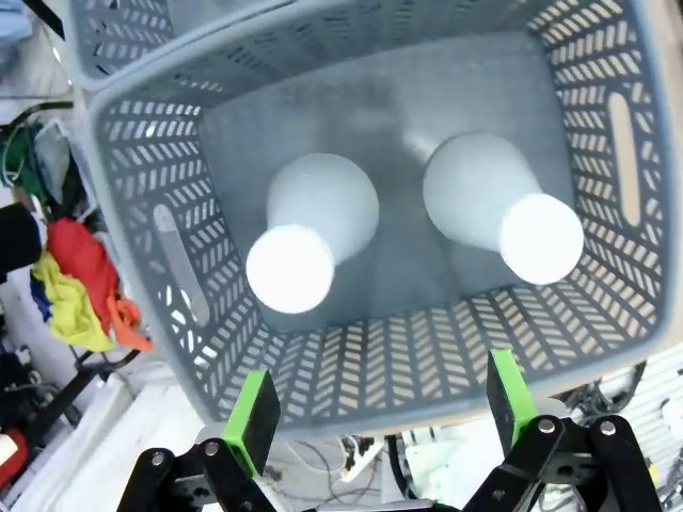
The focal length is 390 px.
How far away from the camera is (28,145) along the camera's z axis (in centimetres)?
103.0

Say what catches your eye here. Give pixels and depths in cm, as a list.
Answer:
- grey basket (151, 160): 22.1 cm

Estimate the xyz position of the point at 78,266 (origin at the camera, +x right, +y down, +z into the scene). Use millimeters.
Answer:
(-917, 13, 1119)

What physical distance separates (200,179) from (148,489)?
23.9 centimetres

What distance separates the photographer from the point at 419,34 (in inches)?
8.93

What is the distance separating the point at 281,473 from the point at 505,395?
5.836 feet

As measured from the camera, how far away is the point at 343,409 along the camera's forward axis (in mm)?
228

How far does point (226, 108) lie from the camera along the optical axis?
0.28m

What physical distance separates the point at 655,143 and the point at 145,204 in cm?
29.6

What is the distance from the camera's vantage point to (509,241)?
156 mm

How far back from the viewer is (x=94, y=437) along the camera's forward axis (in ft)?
3.94

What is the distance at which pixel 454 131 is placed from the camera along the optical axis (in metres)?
0.27

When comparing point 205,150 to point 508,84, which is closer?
point 508,84

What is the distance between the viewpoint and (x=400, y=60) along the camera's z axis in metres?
0.26

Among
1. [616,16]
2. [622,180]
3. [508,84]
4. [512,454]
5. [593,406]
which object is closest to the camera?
[512,454]

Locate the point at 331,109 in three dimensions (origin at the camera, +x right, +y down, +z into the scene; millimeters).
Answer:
(-10, -113, 273)

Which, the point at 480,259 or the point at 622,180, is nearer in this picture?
the point at 622,180

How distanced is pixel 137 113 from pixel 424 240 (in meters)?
0.23
